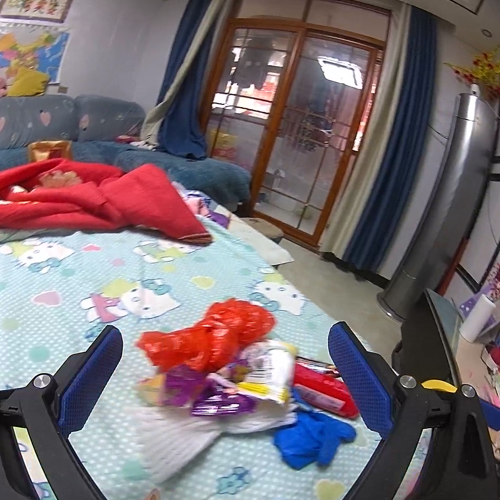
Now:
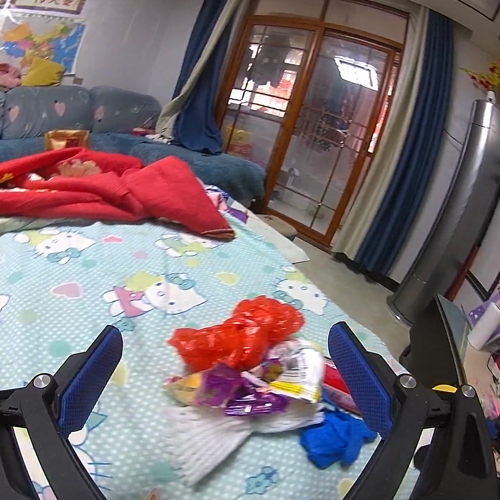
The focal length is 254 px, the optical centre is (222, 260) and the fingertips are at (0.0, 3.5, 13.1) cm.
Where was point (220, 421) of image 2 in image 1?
[186, 421]
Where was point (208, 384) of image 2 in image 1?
[167, 385]
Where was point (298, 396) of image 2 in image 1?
[264, 396]
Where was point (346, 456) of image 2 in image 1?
[321, 457]
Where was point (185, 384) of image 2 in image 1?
[152, 385]
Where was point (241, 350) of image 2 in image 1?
[210, 352]
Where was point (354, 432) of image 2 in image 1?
[328, 433]
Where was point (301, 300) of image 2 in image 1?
[278, 301]
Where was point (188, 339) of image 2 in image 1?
[153, 341]
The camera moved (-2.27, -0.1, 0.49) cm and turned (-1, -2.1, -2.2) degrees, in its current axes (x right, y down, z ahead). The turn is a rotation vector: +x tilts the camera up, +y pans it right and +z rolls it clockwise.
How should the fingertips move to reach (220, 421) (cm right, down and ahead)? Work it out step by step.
Same point in image 1: (186, 421)
Lens distortion: too large to triangulate
Depth by eye ≈ 14.9 cm
Right of the camera ≈ -0.1 cm
Down from the camera ≈ 11.1 cm
From the fingertips = (right, down, depth) - fingertips = (-0.1, 11.1, 14.9) - (0.0, 3.5, 13.1) = (-0.1, 7.6, 1.8) cm
Between the fingers? no
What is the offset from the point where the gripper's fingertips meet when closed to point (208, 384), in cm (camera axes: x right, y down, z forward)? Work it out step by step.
Same point in image 1: (167, 385)
Lens distortion: too large to triangulate
Depth by eye ≈ 13.8 cm
Right of the camera ≈ -0.8 cm
Down from the camera ≈ 7.4 cm
From the fingertips = (right, down, depth) - fingertips = (-0.8, 7.4, 13.8) - (0.0, 3.5, 13.1) = (-0.8, 3.9, 0.7) cm
Between the fingers? no
